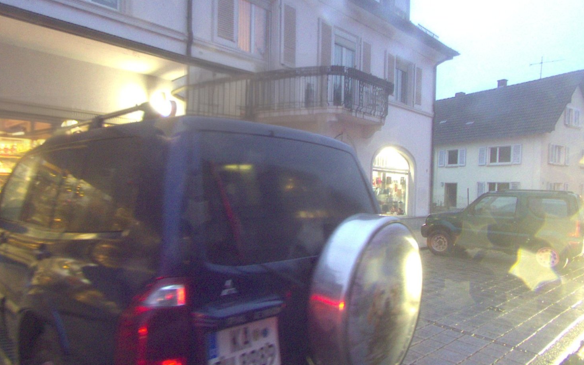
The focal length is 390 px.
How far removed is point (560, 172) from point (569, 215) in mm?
22874

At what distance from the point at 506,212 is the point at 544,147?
20863mm

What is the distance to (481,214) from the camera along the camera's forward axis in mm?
9611

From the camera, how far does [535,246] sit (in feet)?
29.1

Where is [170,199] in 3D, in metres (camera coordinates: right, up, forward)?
(-0.72, -0.10, 2.25)

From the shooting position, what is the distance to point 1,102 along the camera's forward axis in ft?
19.8

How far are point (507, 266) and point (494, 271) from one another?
97 centimetres

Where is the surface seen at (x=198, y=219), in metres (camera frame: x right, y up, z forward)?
(-0.57, -0.22, 2.35)

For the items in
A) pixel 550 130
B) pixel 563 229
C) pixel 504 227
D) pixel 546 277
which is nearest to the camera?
pixel 546 277

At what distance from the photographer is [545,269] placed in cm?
868

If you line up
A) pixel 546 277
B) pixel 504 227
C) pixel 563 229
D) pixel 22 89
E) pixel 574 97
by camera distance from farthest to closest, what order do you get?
pixel 574 97
pixel 504 227
pixel 563 229
pixel 546 277
pixel 22 89

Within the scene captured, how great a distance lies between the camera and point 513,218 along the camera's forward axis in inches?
361

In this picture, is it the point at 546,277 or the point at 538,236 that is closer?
the point at 546,277

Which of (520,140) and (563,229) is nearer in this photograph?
(563,229)

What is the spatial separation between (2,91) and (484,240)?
10.1 m

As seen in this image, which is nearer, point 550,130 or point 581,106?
point 550,130

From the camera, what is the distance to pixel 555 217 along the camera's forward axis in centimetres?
871

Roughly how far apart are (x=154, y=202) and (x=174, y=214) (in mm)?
161

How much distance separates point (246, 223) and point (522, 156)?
2952 cm

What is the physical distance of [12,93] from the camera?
616 centimetres

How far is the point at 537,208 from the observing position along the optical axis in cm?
990

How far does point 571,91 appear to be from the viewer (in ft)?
91.0

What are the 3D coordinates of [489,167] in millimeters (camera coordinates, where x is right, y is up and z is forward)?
(14143, 963, 29517)
